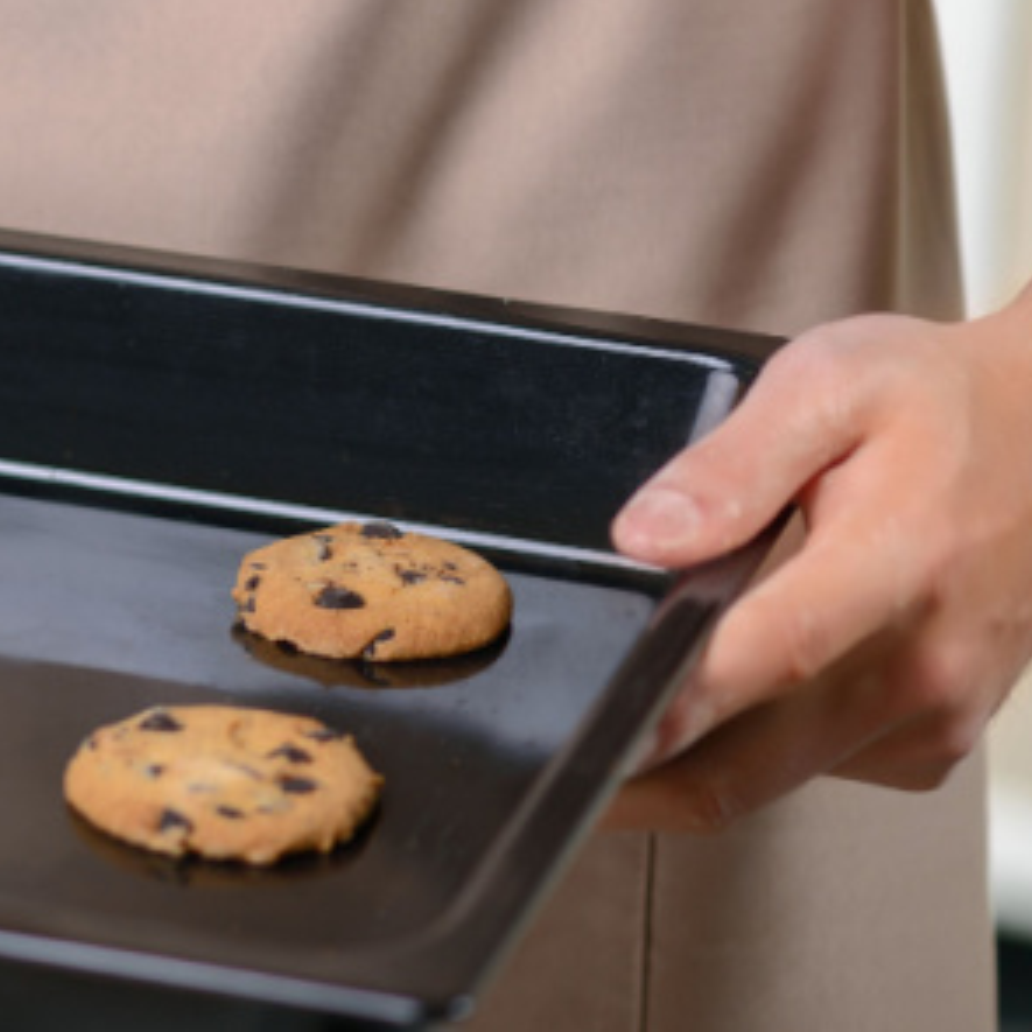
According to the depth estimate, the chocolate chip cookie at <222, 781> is 97.7 cm from the camera.
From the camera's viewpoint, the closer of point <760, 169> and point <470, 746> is point <470, 746>.
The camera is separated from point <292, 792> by 97.6 cm.
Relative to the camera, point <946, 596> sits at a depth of 98.9 cm.
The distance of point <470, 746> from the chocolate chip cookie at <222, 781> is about 8.0 cm.
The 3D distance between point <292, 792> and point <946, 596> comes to 14.3 cm.
